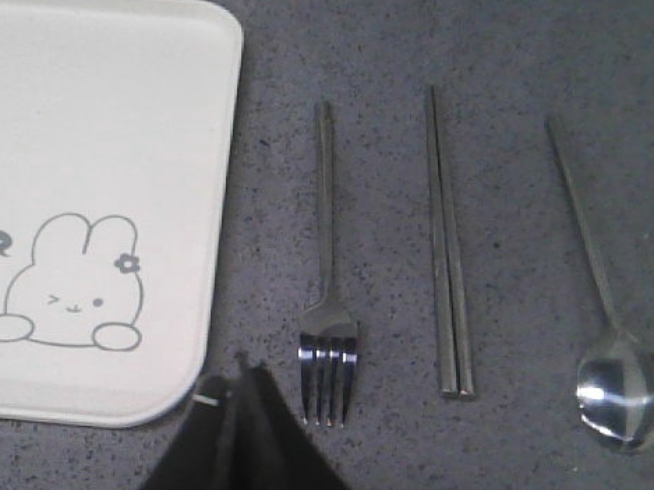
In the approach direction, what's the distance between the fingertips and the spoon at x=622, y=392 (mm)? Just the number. 144
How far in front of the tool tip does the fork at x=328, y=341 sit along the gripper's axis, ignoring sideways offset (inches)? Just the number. 6.3
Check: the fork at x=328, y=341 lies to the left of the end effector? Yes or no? no
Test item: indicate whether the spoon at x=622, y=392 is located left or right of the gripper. right
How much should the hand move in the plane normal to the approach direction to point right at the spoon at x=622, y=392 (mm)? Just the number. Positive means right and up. (157, -86)
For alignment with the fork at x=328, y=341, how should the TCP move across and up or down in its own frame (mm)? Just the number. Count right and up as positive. (39, -72)
